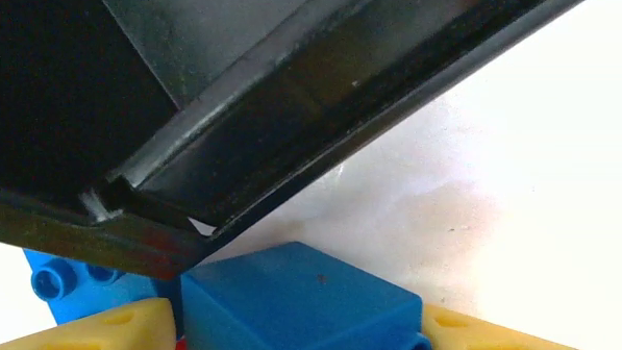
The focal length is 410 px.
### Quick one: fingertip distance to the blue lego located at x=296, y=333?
3.0 cm.

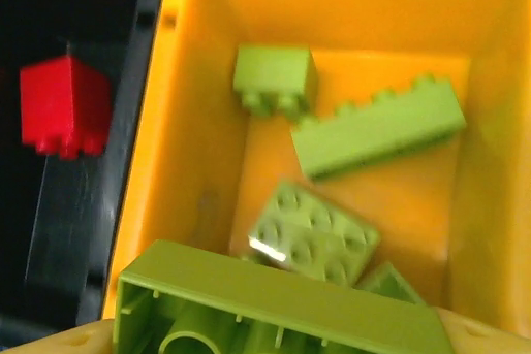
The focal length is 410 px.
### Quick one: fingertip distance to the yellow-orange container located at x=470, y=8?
12.8 cm.

